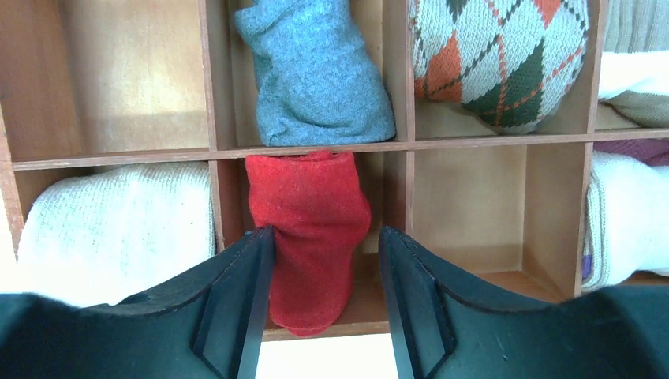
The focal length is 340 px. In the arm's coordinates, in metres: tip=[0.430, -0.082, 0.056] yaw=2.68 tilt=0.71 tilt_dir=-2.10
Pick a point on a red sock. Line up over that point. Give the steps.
Red sock: at (308, 200)
Going straight down, the gripper lands at: (324, 231)
Gap right in the image ≈ -0.007 m
Gap up in the image ≈ 0.014 m
Image right, in the arm's axes = (cos(yaw), sin(yaw)) = (cos(2.68), sin(2.68)) = (-0.895, 0.445)
Image up, in the arm's axes = (-sin(yaw), cos(yaw)) = (-0.445, -0.895)
Move = gap right * image right + gap up * image up = -0.007 * (-0.895, 0.445) + 0.014 * (-0.445, -0.895) = (0.000, -0.016) m
Target = tip + move = (0.430, -0.082) + (0.000, -0.016) = (0.430, -0.098) m
Length of the move = sqrt(0.000^2 + (-0.016)^2) = 0.016 m
Lined up to begin with (within 0.02 m)? 0.016 < 0.02, so yes
